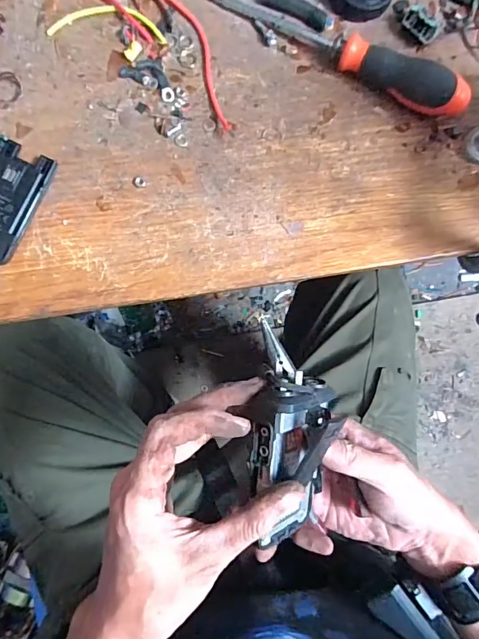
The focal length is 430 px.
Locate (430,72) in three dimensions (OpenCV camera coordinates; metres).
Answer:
(0.140, -0.181, 0.326)

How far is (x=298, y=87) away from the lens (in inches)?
13.95

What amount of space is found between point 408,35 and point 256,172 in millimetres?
173

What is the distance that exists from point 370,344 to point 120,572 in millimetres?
372

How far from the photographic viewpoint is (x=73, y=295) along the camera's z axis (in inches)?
12.91

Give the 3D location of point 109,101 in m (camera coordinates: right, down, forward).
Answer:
(-0.103, -0.172, 0.343)

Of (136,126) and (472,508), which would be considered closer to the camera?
(136,126)

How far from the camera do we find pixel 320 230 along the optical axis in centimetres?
34.3

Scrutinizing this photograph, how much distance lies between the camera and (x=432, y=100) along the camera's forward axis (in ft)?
1.098

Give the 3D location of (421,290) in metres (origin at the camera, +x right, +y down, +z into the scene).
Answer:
(0.462, -0.072, 1.106)

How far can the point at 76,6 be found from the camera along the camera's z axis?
1.149ft

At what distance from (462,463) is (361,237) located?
90.9 centimetres

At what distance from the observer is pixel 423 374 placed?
41.36 inches

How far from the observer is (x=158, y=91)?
0.344 m

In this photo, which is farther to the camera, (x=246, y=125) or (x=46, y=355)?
(x=46, y=355)

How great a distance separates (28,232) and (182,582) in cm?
26.8

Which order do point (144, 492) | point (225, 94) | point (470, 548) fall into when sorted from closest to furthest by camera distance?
1. point (144, 492)
2. point (470, 548)
3. point (225, 94)

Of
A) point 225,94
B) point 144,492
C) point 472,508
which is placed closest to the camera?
point 144,492

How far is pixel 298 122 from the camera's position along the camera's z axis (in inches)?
13.81

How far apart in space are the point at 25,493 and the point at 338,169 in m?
0.441

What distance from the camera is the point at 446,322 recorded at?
3.512 feet

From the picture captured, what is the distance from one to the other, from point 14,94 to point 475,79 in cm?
37.3

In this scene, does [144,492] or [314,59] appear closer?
[144,492]
